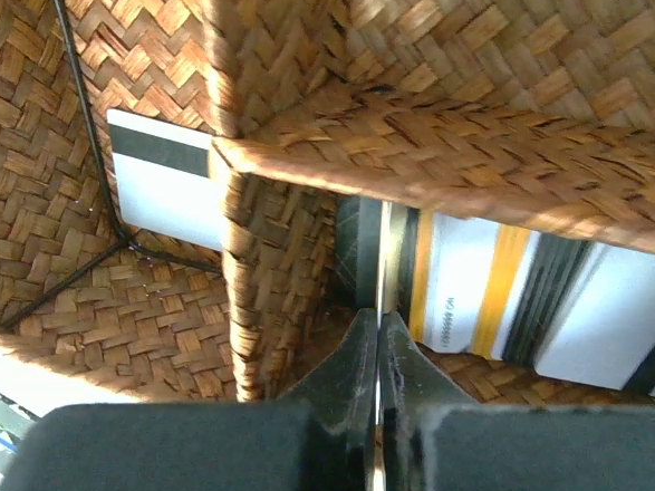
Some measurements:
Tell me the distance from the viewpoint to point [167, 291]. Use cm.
The depth is 22.0 cm.

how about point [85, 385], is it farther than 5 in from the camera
Yes

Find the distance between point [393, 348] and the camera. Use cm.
I'd estimate 10.5 cm.

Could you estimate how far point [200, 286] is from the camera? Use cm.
Maybe 22.5 cm.

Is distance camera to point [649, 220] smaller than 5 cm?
No

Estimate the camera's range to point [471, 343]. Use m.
The depth is 0.181 m.

